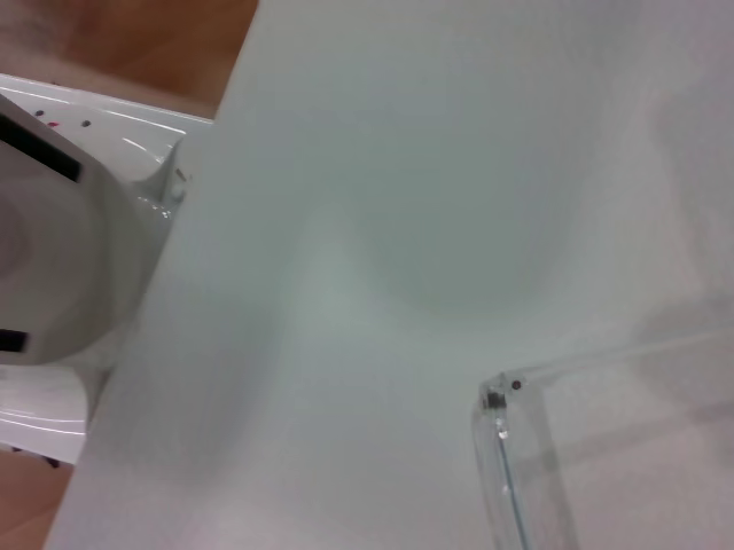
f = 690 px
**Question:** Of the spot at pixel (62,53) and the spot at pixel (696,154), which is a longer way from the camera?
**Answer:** the spot at pixel (62,53)

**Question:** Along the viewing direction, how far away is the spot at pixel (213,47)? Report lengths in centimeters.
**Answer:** 101.6 centimetres

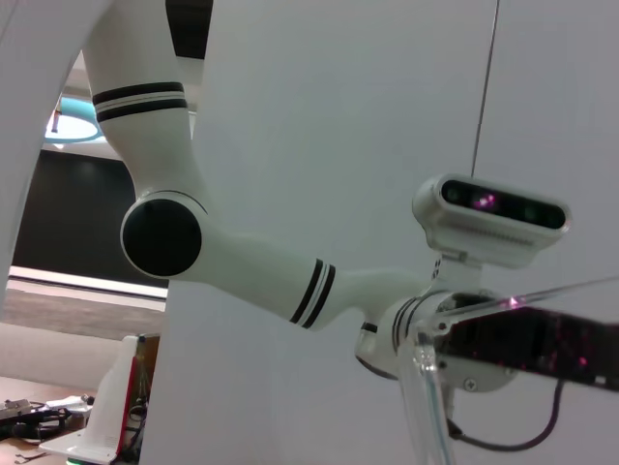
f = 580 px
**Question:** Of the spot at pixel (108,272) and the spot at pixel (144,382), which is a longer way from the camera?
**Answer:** the spot at pixel (108,272)

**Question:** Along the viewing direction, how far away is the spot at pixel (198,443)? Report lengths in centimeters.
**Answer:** 78.1 centimetres

